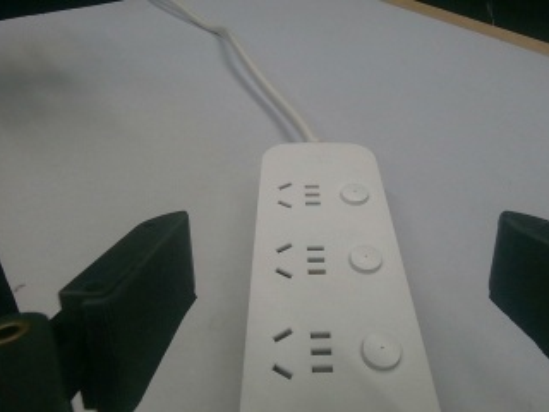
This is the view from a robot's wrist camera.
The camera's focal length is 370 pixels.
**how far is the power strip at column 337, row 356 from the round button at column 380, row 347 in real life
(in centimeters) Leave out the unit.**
1.6

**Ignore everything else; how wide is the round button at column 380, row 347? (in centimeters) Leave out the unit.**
1.5

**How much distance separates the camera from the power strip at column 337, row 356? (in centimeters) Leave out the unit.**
13.7

